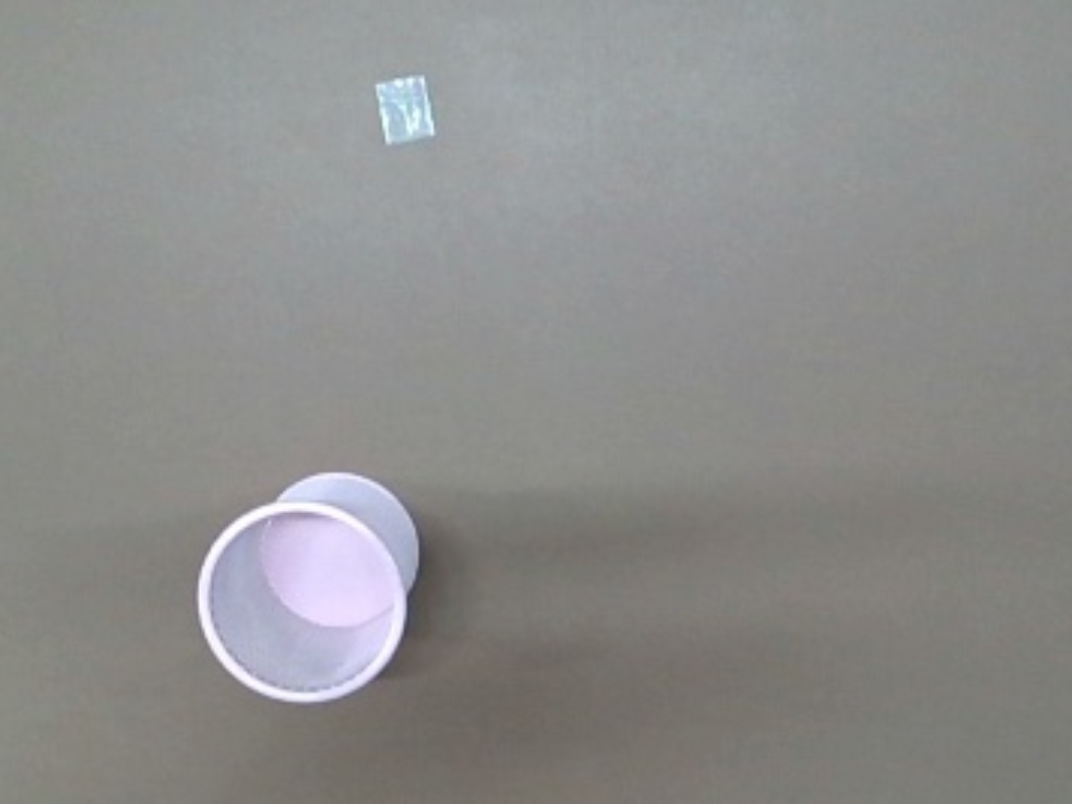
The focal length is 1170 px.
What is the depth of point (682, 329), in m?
0.578
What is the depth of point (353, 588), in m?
0.597
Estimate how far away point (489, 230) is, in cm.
57.4
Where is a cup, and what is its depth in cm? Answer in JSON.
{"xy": [308, 579], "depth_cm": 59.8}
